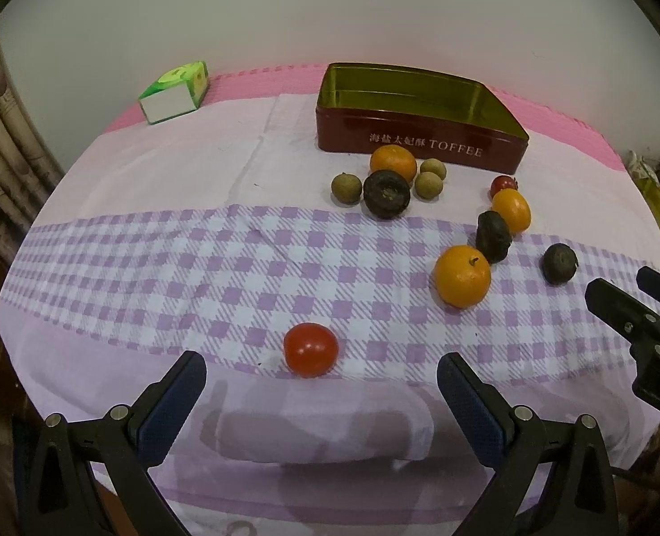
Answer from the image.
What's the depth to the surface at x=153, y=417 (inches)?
2.4
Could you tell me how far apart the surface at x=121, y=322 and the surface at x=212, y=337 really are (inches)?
3.6
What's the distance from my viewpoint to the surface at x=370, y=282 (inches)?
7.5
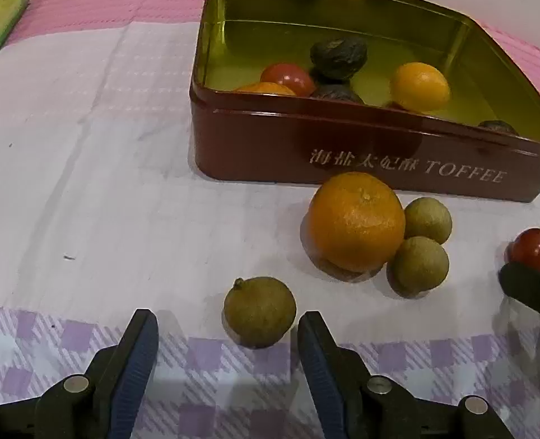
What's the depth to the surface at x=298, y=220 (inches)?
6.3
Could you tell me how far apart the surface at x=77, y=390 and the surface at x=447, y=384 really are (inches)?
5.6
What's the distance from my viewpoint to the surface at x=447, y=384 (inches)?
5.0
